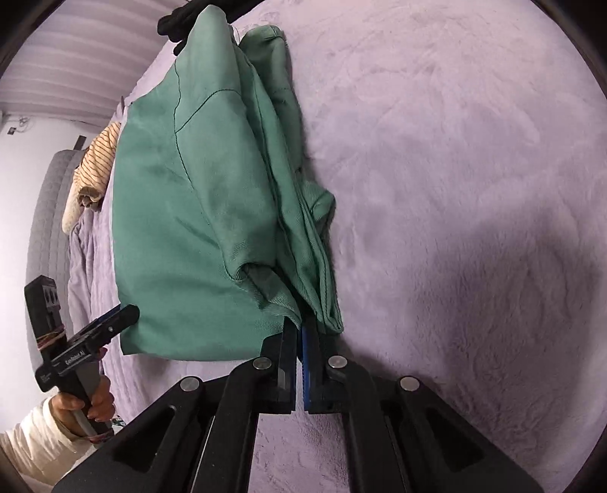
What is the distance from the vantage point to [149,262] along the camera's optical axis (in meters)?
0.165

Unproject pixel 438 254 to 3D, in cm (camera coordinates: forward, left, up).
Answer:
(6.8, -4.7, 0.1)

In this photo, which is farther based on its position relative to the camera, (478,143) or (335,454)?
(335,454)

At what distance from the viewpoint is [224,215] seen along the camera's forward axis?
0.103m

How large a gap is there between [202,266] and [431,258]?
0.127m

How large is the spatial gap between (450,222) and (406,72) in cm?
7.5

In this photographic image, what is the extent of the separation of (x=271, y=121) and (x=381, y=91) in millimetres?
61

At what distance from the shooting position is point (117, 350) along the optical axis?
36.4 centimetres

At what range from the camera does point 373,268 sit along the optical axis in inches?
3.30

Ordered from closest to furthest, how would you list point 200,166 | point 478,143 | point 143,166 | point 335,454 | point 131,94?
point 478,143 → point 335,454 → point 200,166 → point 143,166 → point 131,94

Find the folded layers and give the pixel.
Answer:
(196, 212)

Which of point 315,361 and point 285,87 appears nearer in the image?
point 315,361

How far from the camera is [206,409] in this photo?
0.063 meters

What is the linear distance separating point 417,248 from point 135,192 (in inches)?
9.14

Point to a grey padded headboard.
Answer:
(47,212)

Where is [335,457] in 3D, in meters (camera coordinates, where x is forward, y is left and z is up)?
(0.081, -0.018, -0.096)

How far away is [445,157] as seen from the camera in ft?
0.215

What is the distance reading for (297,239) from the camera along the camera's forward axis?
0.106 m

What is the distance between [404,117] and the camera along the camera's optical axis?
0.077m
